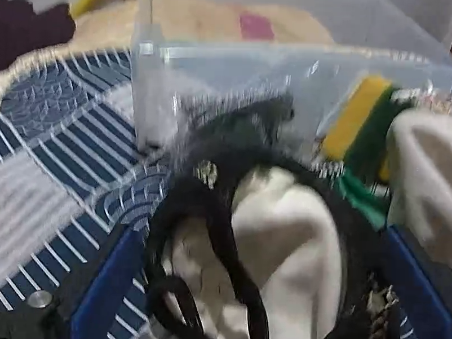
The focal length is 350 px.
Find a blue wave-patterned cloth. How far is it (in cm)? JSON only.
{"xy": [58, 170], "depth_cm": 19.2}
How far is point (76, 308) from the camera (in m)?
0.064
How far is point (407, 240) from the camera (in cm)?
9.6
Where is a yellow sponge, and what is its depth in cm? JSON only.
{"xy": [365, 96], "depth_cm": 22.0}
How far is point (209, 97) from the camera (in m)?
0.191
